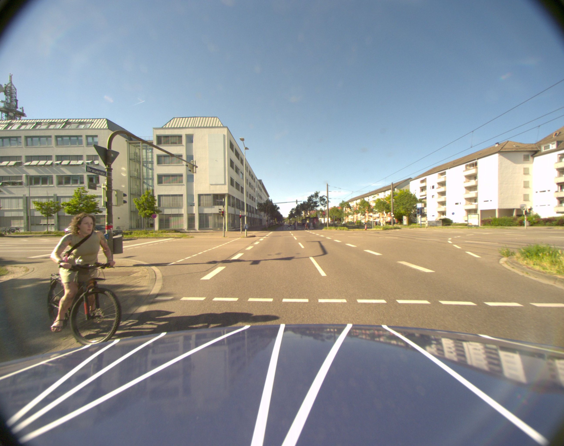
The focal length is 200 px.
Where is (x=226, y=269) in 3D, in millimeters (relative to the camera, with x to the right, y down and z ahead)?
(-2077, 1611, 7253)

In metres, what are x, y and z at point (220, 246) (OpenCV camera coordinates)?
(-4.49, 1.54, 14.19)

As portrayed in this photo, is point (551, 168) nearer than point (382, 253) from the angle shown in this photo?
No

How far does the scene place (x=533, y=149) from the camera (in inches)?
1581

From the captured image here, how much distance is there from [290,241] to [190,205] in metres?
29.0

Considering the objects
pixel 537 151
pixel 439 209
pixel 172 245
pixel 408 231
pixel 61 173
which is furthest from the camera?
pixel 439 209

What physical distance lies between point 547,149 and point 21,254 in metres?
73.2

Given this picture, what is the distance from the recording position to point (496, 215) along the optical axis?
132 feet

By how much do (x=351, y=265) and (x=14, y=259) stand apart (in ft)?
56.1

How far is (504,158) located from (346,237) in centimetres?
4626

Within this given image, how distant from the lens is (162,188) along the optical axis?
3567 centimetres

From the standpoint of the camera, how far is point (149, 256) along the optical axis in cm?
1073

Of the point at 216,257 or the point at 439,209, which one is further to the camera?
the point at 439,209

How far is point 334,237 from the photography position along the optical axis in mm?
19040

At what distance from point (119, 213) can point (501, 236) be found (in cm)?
5409

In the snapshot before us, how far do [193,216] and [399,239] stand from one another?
35448 mm

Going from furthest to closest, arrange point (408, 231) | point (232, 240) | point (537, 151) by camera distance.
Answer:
point (537, 151) > point (408, 231) > point (232, 240)

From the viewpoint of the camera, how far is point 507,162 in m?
39.8

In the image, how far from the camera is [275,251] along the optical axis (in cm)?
1115

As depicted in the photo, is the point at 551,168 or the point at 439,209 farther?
the point at 439,209

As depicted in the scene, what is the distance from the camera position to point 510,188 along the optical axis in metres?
39.9

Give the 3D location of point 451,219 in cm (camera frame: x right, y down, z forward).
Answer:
(4298, -148, 5049)

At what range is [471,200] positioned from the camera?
154ft
